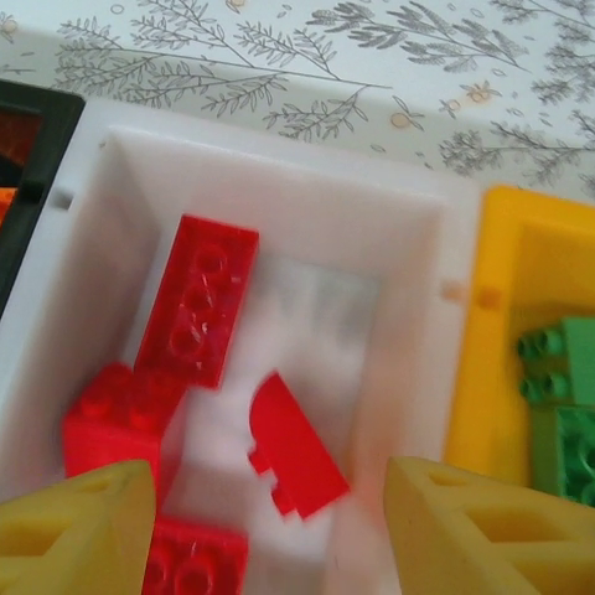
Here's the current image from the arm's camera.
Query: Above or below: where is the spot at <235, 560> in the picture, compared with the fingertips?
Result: Below
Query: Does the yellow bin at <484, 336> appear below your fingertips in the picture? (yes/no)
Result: No
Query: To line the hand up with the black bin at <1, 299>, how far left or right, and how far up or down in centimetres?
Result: left: 7.2, up: 1.6
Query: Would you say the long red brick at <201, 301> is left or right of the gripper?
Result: left
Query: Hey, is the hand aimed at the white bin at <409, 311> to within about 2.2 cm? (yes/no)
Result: No
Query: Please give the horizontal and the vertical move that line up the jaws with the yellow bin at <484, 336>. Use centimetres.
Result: right: 5.7, up: 0.9
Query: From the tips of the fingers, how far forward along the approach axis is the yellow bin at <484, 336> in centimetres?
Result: 4.0
